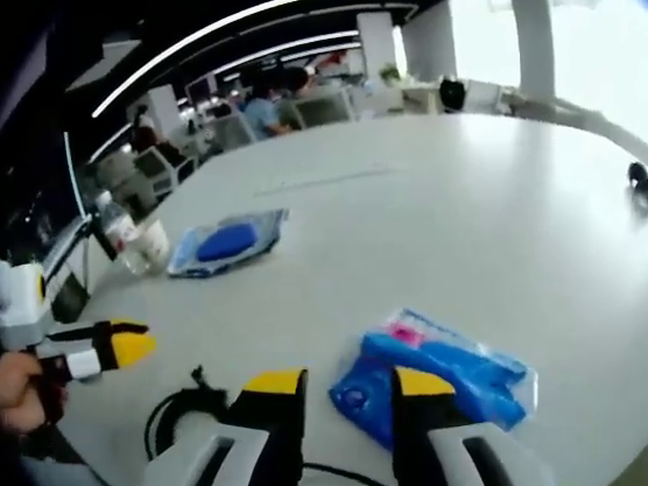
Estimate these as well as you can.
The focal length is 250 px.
Camera distance of the spot at pixel <499, 138>?
[1] 1.205 meters [2] 2.572 meters [3] 0.565 meters
3

In this picture, how far from the camera is the spot at pixel <455, 146>?
[1] 0.349 meters [2] 0.532 meters
2

From this vantage point, how far off is the spot at pixel <166, 294>?
[1] 0.524 meters [2] 0.324 meters [3] 0.200 meters [4] 0.123 meters
2

How far from the spot at pixel <353, 421> is the spot at pixel <455, 146>?
[1] 0.366 meters [2] 0.626 meters
2

